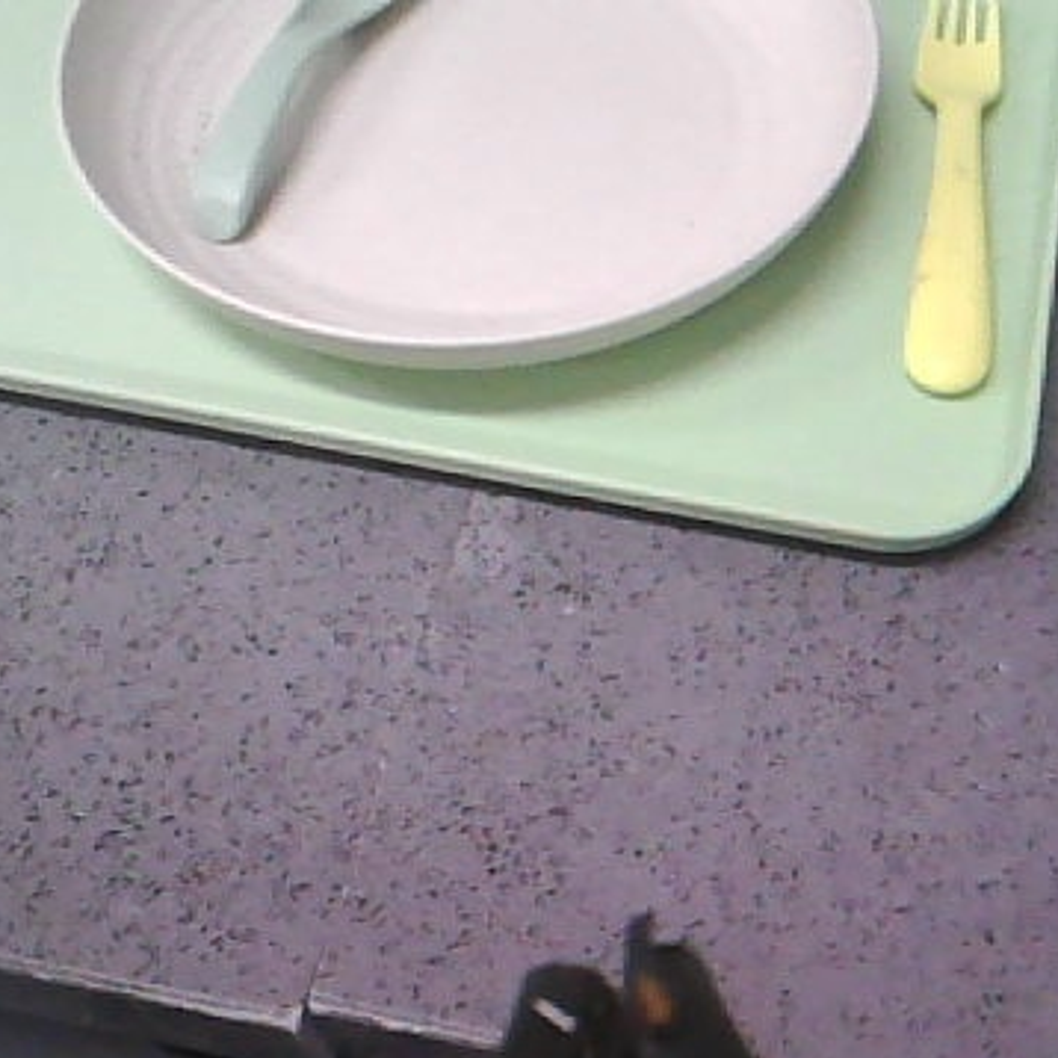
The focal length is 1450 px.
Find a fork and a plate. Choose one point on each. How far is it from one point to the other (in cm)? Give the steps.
Fork: at (958, 60), depth ≈ 43.2 cm
Plate: at (530, 178), depth ≈ 41.1 cm
Difference across the image ≈ 13.2 cm
Depth difference = 43.2 − 41.1 = 2.1 cm
Total distance = √(difference across the image² + depth difference²) = √(13.2² + 2.1²) = 13.4 cm
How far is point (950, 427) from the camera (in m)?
0.37
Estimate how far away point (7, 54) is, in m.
0.44
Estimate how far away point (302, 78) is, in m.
0.42
